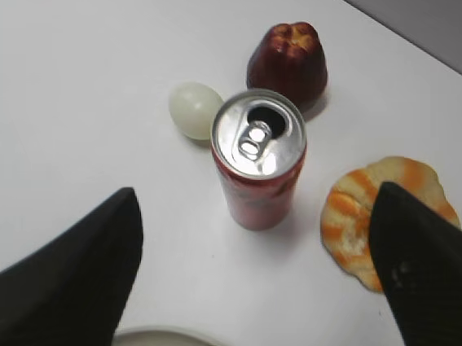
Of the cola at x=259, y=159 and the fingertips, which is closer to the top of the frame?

the cola at x=259, y=159

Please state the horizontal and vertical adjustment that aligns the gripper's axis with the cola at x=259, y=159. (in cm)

right: 0.2, then down: 3.0

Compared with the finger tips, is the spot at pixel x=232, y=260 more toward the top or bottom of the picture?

bottom

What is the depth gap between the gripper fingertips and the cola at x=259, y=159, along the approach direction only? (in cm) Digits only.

9.6

